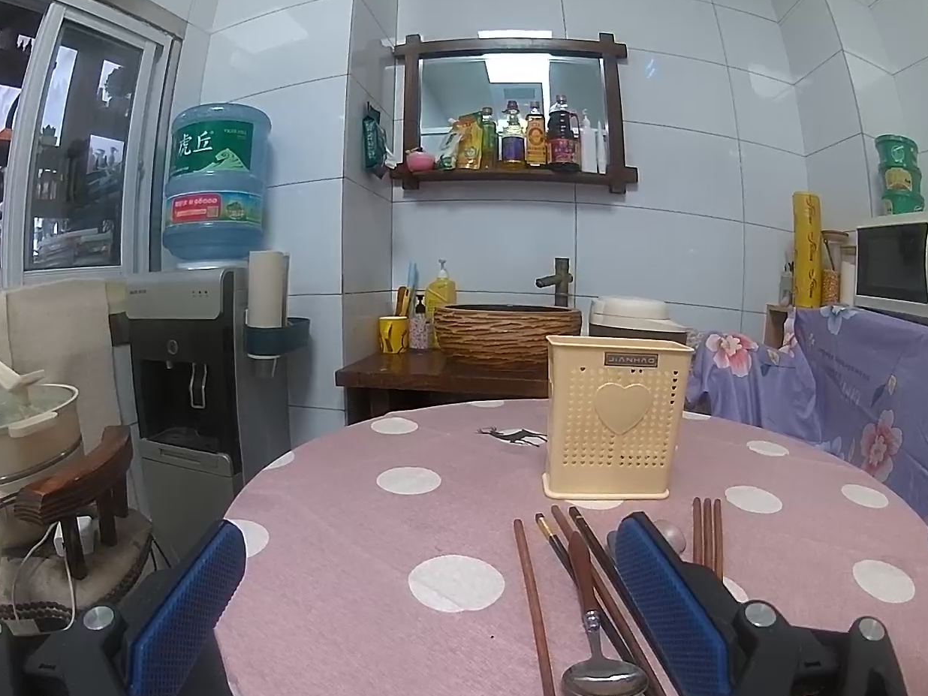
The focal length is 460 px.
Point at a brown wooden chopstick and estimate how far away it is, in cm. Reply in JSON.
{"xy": [518, 529], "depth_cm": 37.8}
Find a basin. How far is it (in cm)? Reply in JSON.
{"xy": [472, 333], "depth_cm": 106.2}
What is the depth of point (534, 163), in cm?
124.6
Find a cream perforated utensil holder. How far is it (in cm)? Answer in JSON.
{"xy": [614, 390], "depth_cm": 40.5}
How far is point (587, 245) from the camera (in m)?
1.34
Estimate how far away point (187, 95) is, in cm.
103.0
